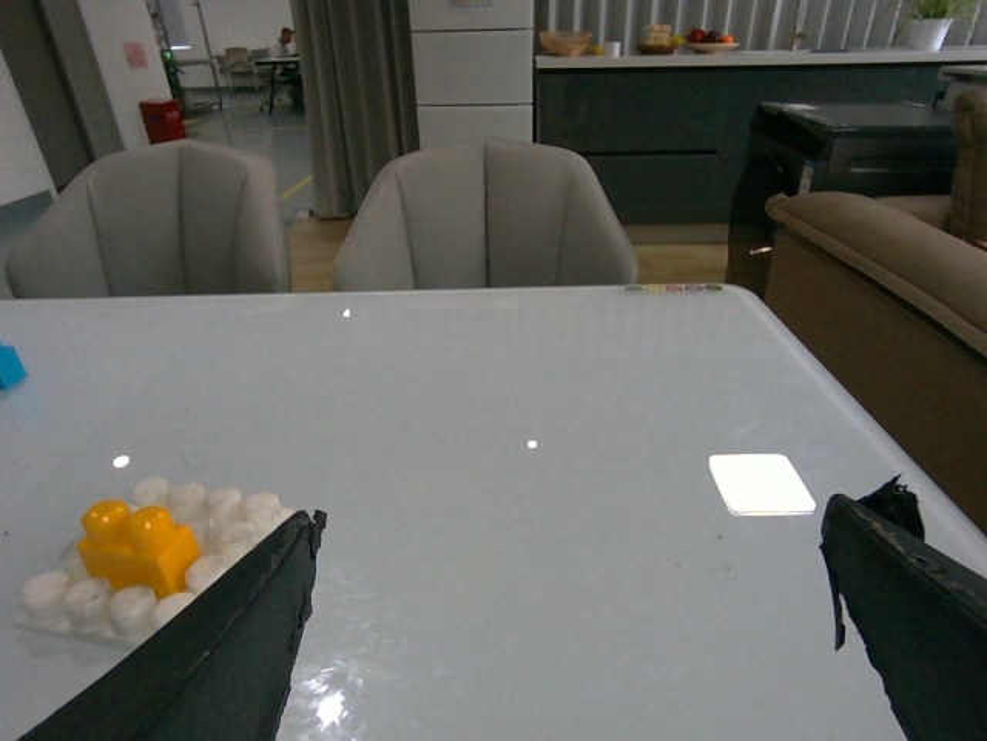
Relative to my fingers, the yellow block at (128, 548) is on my left.
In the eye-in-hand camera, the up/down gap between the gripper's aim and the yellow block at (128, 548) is 21.6 centimetres down.
